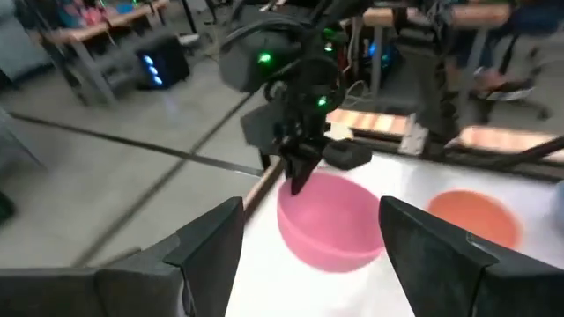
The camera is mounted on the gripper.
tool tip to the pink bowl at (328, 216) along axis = 24.9 cm
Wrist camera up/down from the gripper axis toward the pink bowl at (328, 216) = down
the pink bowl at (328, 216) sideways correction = 4.9 cm right
